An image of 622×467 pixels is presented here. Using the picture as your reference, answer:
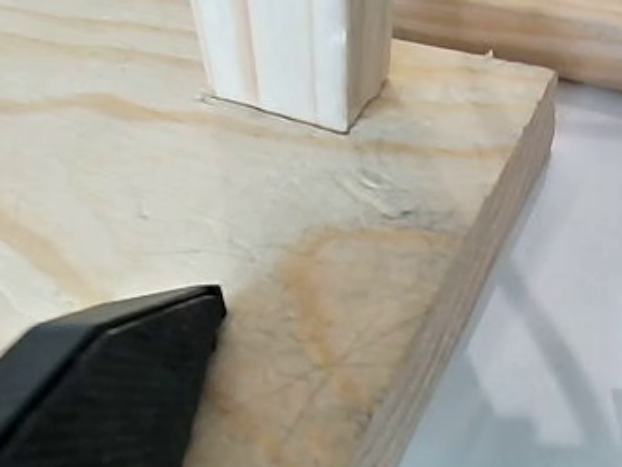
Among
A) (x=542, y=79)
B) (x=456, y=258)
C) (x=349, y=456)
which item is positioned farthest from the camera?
(x=542, y=79)

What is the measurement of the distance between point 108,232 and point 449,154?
2.57 inches

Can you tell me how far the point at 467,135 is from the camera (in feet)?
0.354

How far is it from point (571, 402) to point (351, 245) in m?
0.050

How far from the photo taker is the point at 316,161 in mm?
113

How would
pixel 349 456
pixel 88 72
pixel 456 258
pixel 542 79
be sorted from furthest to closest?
pixel 88 72, pixel 542 79, pixel 456 258, pixel 349 456

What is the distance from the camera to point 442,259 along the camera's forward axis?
0.093m

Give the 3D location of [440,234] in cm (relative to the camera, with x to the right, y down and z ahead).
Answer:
(2.3, 0.0, 9.6)

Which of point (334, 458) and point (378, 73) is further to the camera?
point (378, 73)

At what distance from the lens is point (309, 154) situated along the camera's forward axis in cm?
11.5

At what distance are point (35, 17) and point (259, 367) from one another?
13.3cm

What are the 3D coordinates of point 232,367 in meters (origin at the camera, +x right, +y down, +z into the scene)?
(-0.012, 0.021, 0.088)

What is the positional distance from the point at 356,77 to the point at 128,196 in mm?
49

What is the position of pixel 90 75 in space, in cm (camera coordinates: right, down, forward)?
(-5.0, -3.6, 14.4)

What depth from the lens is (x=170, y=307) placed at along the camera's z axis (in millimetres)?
84

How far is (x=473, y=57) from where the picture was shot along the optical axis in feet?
0.399

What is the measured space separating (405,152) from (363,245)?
0.89 inches

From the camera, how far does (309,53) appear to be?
4.28 inches

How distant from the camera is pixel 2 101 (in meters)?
0.147

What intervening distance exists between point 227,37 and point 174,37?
1.16 inches

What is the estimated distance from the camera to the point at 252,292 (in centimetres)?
9.7

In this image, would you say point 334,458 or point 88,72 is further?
point 88,72
